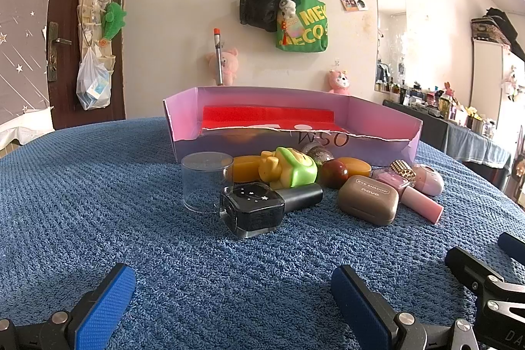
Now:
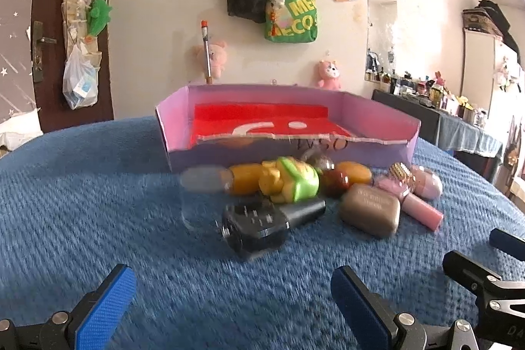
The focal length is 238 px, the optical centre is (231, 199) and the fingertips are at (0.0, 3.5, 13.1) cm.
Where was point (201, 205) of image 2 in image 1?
[202, 191]
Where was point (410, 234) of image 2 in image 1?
[409, 224]
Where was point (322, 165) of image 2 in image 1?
[322, 158]
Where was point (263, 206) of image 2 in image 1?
[260, 187]
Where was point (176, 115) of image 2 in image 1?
[185, 111]
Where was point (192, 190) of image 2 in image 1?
[193, 172]
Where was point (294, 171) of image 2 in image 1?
[293, 159]
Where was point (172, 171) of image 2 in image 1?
[177, 161]
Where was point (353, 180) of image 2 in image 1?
[352, 173]
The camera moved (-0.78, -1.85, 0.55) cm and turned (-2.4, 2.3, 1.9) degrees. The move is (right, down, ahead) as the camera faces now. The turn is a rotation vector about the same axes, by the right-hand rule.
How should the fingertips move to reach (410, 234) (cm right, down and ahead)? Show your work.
In image 1: (409, 224)
Lens distortion: too large to triangulate
Estimated depth ≈ 14.6 cm
Right of the camera ≈ 14.0 cm
Down from the camera ≈ 2.7 cm
From the fingertips = (right, down, depth) − fingertips = (14.0, 2.7, 14.6) − (0.0, 3.5, 13.1) = (14.0, -0.8, 1.5) cm
Between the fingers? no
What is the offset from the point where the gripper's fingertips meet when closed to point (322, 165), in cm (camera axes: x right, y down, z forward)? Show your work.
In image 1: (322, 158)
Lens distortion: small
Corrected for the turn = (322, 158) rotated by (2.4, -2.3, -1.9) degrees = (310, 145)
Disparity in y = 145 − 165 = -20 px
Pixels from centre = 145 − 199 = -54 px
Depth = (focal length × move down − pixels from centre × move ahead) ÷ disparity = (238 × (-1.85) − (-54) × 0.55) ÷ (-20) = (-440.3 − (-29.7)) ÷ (-20) = -410.6 ÷ (-20) = 20.5 cm
Right of the camera ≈ 8.3 cm
Down from the camera ≈ -3.1 cm
From the fingertips = (right, down, depth) − fingertips = (8.3, -3.1, 20.5) − (0.0, 3.5, 13.1) = (8.3, -6.6, 7.4) cm
Between the fingers? no
